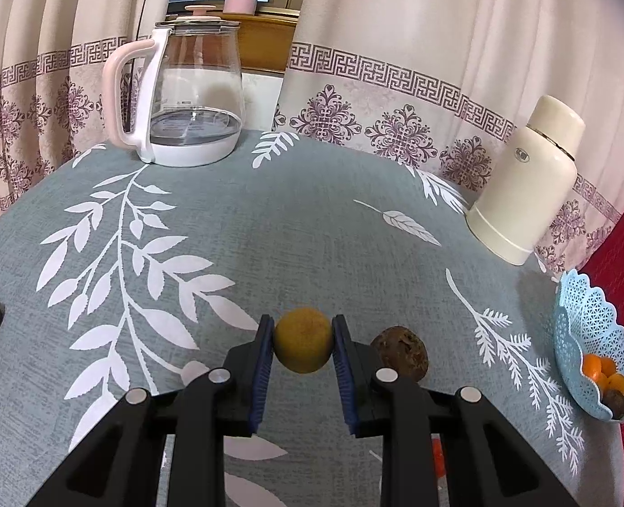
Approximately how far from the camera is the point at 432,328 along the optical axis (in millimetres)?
204

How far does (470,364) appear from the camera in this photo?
18.4 cm

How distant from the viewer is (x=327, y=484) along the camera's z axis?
4.19 inches

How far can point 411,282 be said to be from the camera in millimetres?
238

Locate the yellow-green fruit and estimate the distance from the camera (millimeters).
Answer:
[303, 340], 108 millimeters

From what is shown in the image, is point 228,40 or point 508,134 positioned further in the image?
point 508,134

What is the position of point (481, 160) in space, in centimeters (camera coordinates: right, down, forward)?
(37.9, -20.5, 50.8)

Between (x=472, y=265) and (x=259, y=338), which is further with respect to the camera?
(x=472, y=265)

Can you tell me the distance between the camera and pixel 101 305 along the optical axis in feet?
0.48

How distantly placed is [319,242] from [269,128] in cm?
33.5

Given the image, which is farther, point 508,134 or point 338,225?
point 508,134

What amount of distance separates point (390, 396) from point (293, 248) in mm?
175

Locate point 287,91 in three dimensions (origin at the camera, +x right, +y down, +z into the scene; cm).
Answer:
(-3.8, -27.5, 41.1)

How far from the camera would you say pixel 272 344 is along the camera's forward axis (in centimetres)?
11.2

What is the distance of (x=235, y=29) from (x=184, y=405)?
366 millimetres

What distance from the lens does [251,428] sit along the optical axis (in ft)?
0.21

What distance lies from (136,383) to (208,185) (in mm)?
220

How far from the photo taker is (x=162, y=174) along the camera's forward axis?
282mm
